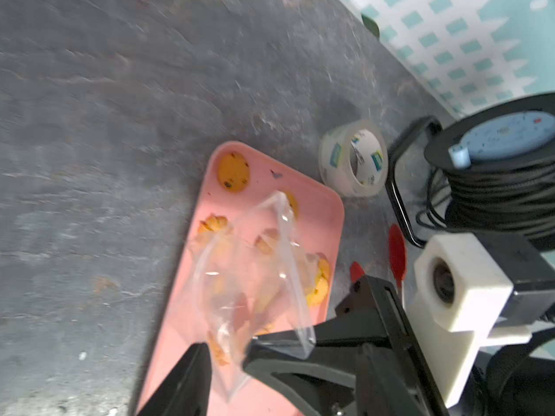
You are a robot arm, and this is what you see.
From the camera, how far is pixel (113, 36)?
Approximately 27.2 cm
Roughly how much farther back than pixel (134, 243) is pixel (438, 142)?
Approximately 23.4 cm
Work out whether pixel (550, 270) or pixel (287, 166) is the more distant one.
Pixel (287, 166)
